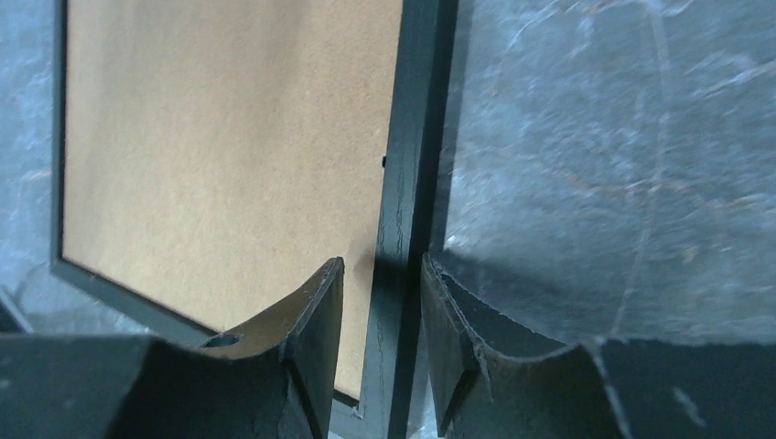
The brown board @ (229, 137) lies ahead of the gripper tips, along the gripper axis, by 8.0 centimetres.
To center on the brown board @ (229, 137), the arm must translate left.
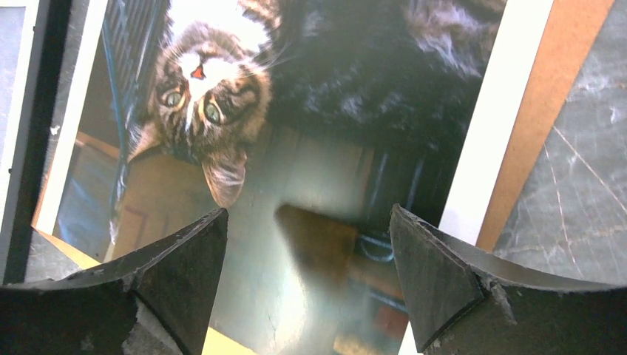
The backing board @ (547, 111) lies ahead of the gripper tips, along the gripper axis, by 2.4 centimetres.
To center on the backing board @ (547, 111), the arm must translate right.
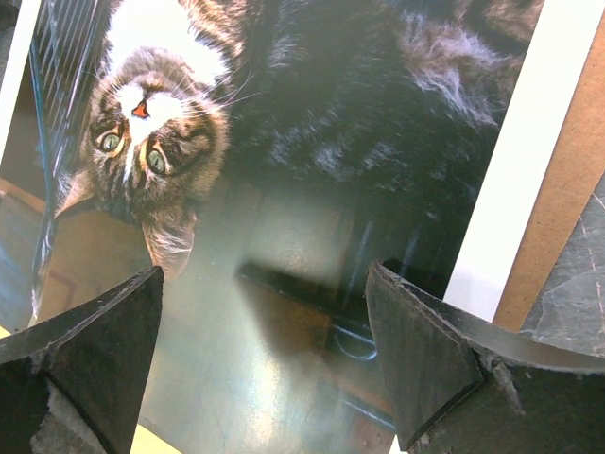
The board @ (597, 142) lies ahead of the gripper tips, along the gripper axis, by 2.0 centimetres.
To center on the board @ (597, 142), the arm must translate right.
